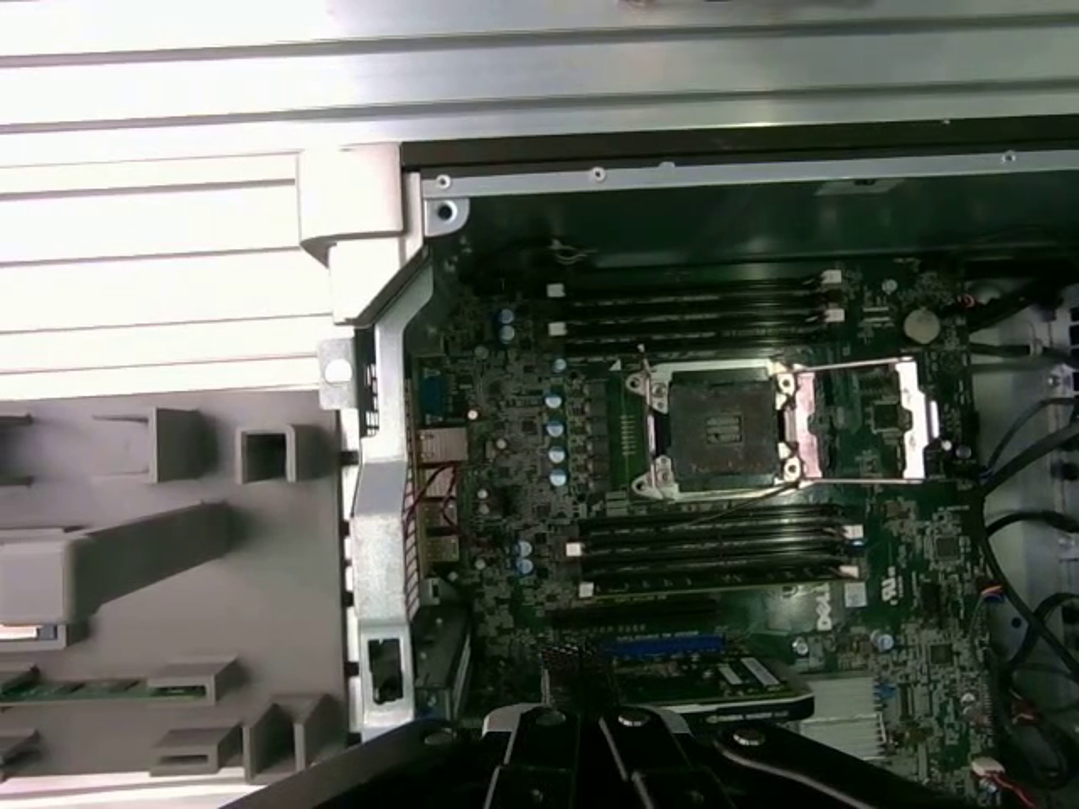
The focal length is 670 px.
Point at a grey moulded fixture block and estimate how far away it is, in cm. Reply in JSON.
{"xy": [174, 430], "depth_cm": 34.9}
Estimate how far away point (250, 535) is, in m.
0.372
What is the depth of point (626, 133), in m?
0.216
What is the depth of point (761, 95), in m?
0.391
